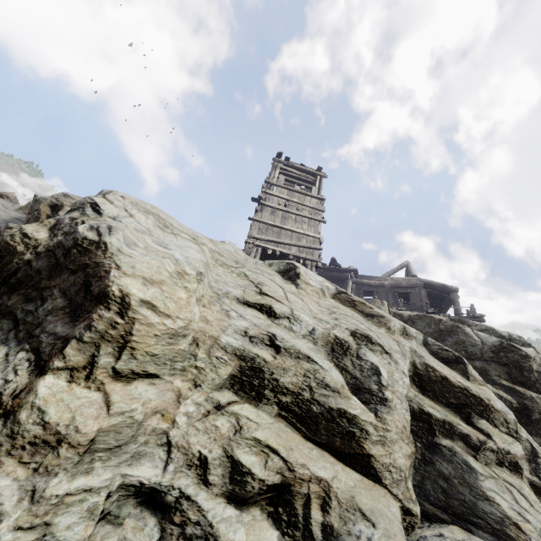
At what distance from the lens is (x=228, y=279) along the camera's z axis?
13.0 feet

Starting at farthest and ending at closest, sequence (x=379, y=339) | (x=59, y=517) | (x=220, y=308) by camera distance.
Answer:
(x=379, y=339) → (x=220, y=308) → (x=59, y=517)

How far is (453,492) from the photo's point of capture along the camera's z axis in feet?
11.4

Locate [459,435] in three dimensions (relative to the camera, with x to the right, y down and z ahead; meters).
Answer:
(2.72, 2.38, 3.90)

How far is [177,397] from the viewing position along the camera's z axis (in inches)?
95.9

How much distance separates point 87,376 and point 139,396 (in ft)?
1.41

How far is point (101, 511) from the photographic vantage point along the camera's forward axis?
1.80m

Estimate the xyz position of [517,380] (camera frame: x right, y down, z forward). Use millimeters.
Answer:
(5566, 2484, 6090)

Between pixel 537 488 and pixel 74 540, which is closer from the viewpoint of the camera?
pixel 74 540

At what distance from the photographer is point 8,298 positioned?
2.53 metres

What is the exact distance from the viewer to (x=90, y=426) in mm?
1783

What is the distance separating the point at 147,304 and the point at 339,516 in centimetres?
249

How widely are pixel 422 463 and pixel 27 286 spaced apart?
17.1 ft

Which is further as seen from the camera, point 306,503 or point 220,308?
point 220,308

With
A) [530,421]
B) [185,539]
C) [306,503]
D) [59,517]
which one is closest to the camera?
[59,517]

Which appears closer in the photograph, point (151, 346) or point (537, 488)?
point (151, 346)

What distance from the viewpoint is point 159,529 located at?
80.6 inches

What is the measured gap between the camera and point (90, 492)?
1754mm

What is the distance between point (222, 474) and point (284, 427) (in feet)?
2.54

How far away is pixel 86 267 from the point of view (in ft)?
7.39

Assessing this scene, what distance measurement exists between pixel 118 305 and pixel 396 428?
3.31 m

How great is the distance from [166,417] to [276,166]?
14.6 meters

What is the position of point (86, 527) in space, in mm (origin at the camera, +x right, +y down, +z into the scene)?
(-1168, 1630, 1719)
